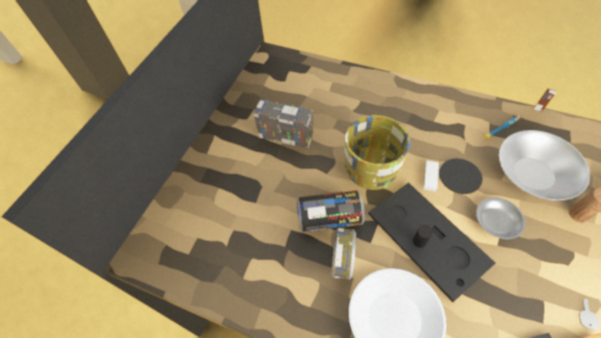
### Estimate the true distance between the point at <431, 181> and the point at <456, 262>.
Roughly 17 centimeters

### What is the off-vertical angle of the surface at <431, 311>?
Roughly 56°

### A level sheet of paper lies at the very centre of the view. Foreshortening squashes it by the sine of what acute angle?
Roughly 57°

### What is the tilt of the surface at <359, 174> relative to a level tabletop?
Roughly 87°

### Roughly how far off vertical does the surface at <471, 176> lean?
Roughly 90°

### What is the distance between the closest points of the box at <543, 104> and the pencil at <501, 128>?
Roughly 4 centimeters

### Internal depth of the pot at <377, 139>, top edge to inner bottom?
Roughly 9 centimeters

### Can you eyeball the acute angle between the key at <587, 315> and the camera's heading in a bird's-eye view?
Roughly 18°

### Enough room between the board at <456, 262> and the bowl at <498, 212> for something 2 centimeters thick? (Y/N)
Y

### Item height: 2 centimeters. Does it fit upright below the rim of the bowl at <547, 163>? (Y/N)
Y

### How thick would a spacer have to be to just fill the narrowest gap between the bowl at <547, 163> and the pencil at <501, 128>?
Roughly 5 centimeters

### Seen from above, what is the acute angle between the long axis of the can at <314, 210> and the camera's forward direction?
Roughly 87°

